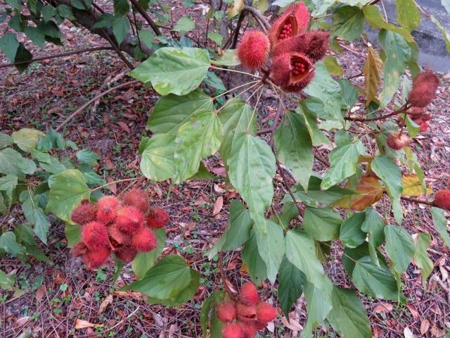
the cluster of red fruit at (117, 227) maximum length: 0.112 m
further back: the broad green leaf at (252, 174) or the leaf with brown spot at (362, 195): The leaf with brown spot
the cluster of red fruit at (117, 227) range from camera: 0.540 m
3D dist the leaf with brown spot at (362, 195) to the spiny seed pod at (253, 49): 0.307 m
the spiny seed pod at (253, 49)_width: 0.034 m
